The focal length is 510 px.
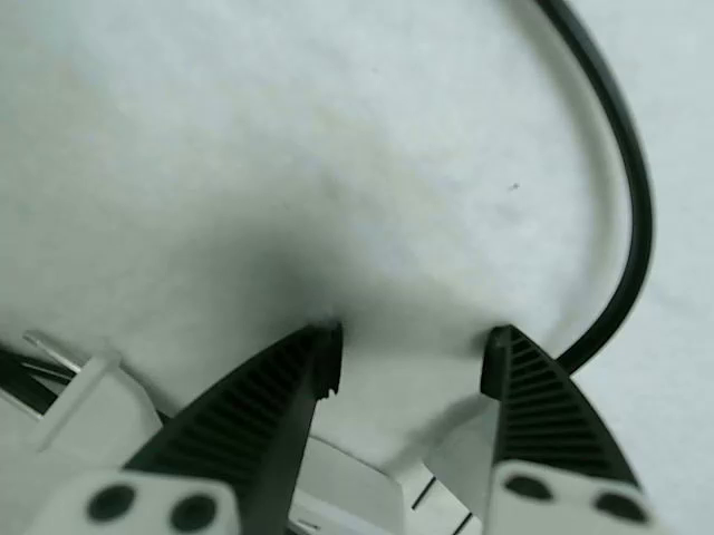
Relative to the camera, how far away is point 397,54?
8.3cm

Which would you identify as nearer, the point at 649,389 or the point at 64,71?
the point at 64,71

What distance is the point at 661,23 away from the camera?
0.079m

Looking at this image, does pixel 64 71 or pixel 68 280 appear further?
pixel 68 280

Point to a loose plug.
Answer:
[78, 407]

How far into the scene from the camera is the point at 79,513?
0.070 metres

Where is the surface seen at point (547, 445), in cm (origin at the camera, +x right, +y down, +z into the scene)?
(3.4, 3.2, 8.8)

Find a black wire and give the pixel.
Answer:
(642, 223)

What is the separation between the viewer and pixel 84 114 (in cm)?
8.9

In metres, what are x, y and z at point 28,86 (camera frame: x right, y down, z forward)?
(-0.055, -0.030, 0.087)

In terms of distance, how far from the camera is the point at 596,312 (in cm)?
12.2

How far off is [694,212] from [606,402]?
6.9 centimetres

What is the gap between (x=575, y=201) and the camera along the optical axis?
0.099m

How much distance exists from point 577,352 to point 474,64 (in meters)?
0.081

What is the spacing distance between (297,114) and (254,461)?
0.197 feet

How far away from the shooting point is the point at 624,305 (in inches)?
4.58

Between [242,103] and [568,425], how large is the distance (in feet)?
0.267

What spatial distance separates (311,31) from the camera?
0.265 ft
